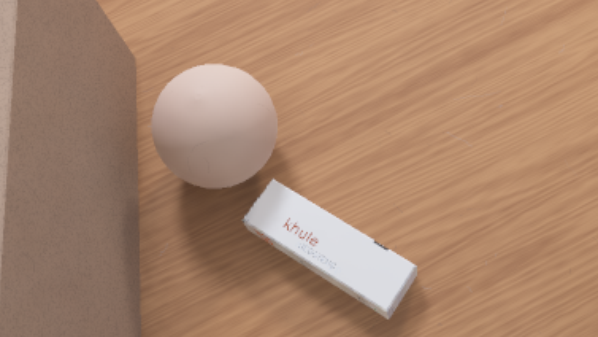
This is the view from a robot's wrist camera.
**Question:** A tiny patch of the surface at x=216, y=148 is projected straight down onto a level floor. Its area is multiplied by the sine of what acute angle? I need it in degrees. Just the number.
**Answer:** 41

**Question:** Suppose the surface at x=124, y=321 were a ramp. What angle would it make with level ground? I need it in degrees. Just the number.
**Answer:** 90

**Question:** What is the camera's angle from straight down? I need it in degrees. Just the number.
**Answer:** 25

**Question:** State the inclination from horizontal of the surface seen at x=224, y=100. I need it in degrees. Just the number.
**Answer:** 23

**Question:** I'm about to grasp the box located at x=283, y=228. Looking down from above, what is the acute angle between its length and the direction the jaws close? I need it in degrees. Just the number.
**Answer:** 34

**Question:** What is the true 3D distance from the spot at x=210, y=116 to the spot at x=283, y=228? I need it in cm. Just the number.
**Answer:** 6

